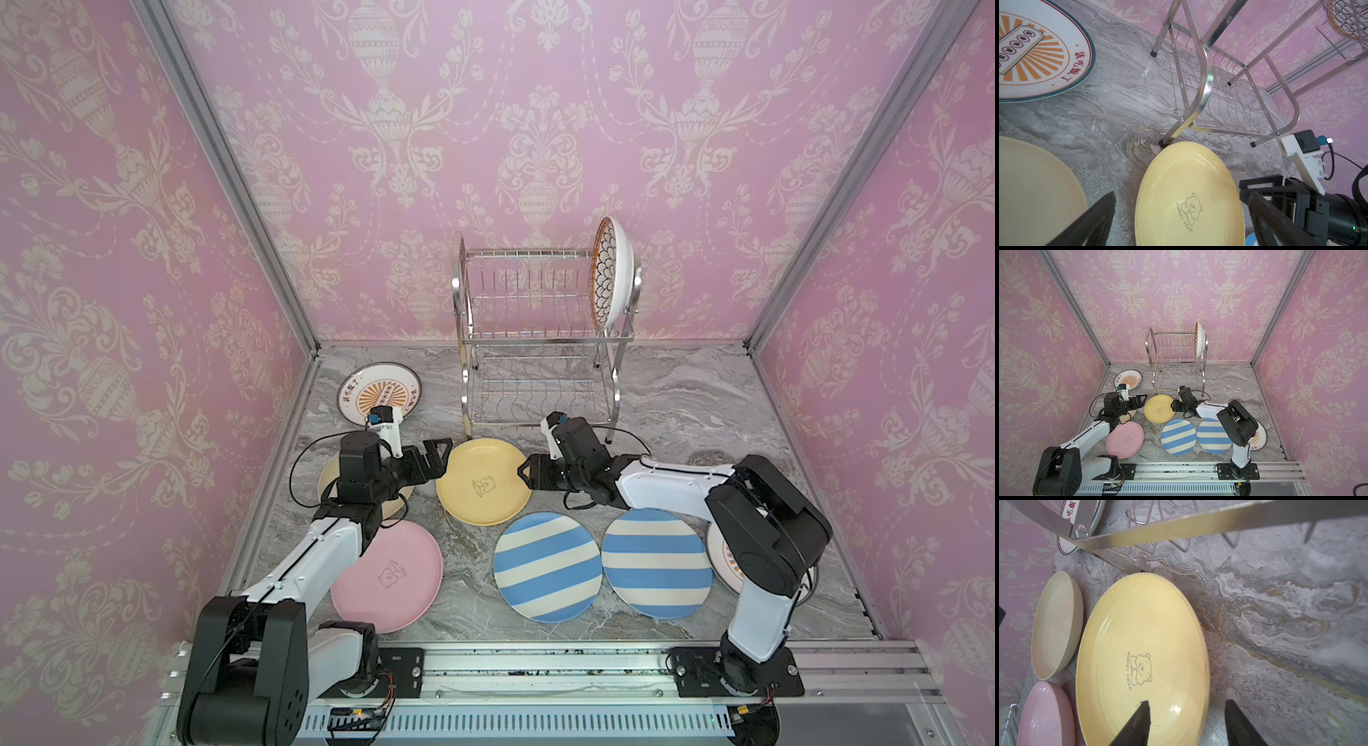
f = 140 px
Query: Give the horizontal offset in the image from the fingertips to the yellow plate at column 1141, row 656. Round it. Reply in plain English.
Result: 5 centimeters to the left, more or less.
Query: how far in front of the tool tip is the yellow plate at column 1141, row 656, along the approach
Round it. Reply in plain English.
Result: Close to 8 centimeters.
